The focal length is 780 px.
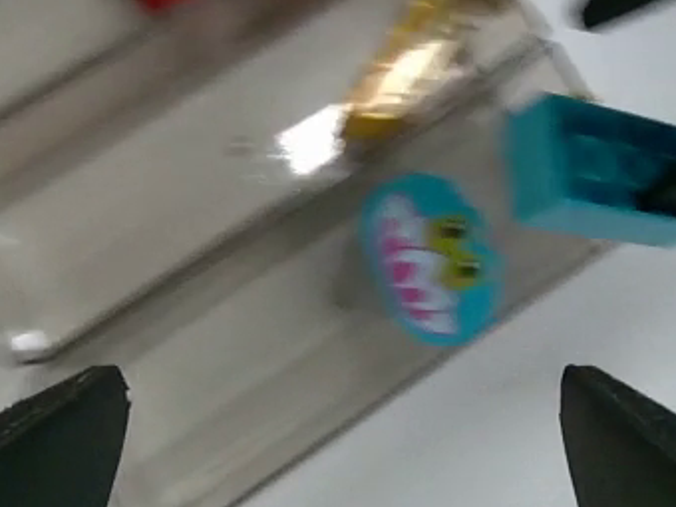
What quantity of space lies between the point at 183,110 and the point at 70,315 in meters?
0.098

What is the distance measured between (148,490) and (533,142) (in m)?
0.214

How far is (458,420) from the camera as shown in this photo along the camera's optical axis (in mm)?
336

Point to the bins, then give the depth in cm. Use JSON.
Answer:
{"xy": [183, 406], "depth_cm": 32.4}

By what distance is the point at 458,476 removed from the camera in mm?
333

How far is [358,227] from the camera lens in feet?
1.114

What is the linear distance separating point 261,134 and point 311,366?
102 millimetres

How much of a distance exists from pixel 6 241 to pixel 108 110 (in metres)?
0.068

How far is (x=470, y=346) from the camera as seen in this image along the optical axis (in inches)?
13.38

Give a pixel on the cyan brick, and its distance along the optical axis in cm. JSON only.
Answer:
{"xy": [591, 171], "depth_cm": 20.5}

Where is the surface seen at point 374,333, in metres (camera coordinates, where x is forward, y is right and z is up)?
(0.336, 0.016, -0.035)

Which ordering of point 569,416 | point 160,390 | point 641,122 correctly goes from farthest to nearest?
point 160,390 → point 641,122 → point 569,416

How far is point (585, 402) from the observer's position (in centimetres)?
12.9

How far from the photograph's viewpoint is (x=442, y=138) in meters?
0.348

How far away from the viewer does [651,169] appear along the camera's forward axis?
0.214m

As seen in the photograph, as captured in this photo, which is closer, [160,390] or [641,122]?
[641,122]

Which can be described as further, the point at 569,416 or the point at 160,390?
the point at 160,390

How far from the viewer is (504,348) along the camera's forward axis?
34.1 cm

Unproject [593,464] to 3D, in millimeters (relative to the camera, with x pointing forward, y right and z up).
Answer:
(125, 42, -35)
